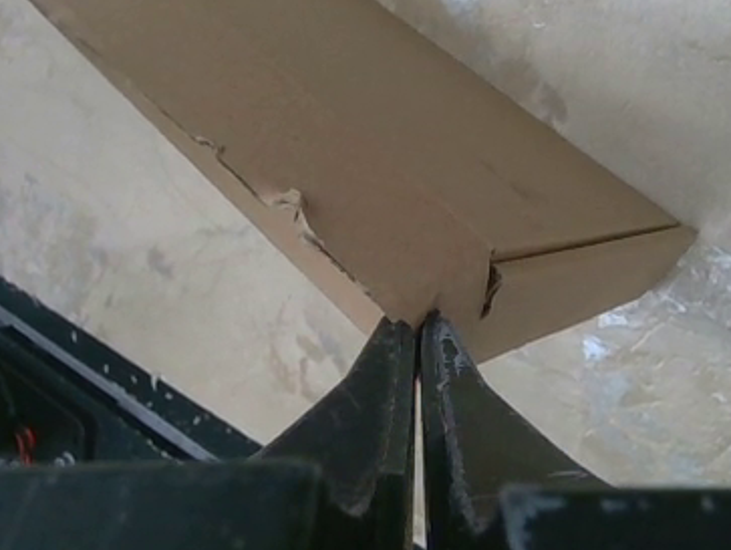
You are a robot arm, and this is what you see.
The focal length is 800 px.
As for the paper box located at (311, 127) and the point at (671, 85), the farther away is the point at (671, 85).
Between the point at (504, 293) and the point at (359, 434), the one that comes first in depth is the point at (359, 434).
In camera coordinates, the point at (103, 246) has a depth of 49 cm.
